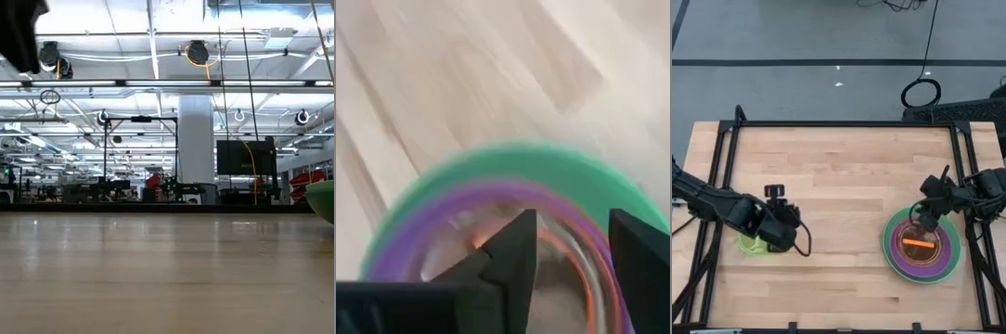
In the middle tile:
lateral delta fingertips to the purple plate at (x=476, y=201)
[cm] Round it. Left 6cm
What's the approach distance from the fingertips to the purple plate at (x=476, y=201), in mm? ~114mm
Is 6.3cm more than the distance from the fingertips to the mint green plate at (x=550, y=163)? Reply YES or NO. NO
